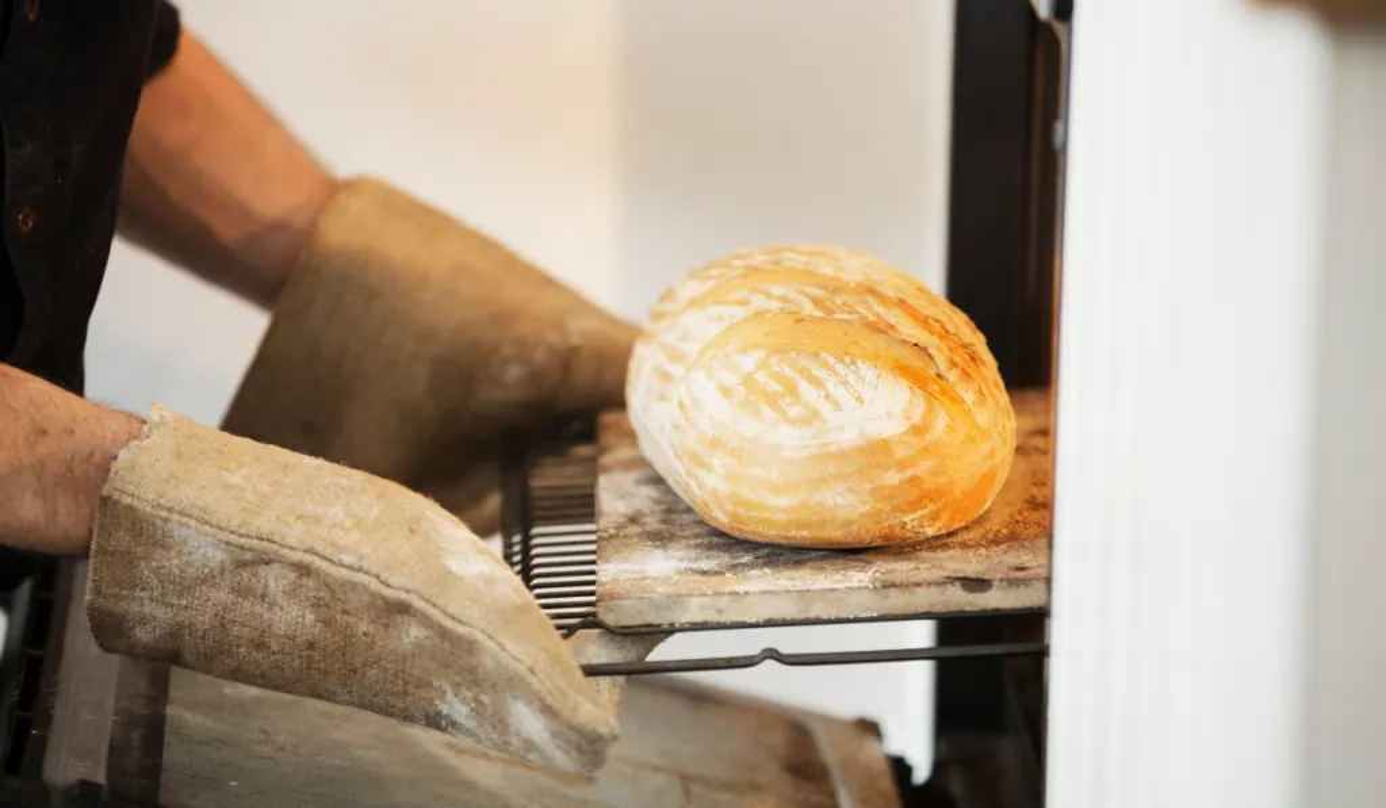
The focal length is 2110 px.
The image puts the burlap oven mitt at (329, 594) at a depth of 104.9 cm.
Between the oven rack at (571, 569) and the wooden peel at (812, 581), the lens is nearest to the wooden peel.
The crusty bread loaf at (820, 399) is at a depth of 113.4 cm.
The straight-line distance between the burlap oven mitt at (329, 594) and the oven rack at (571, 569) is 28.8 cm.
Side to side, the width of the crusty bread loaf at (820, 399) is about 21.4 cm.
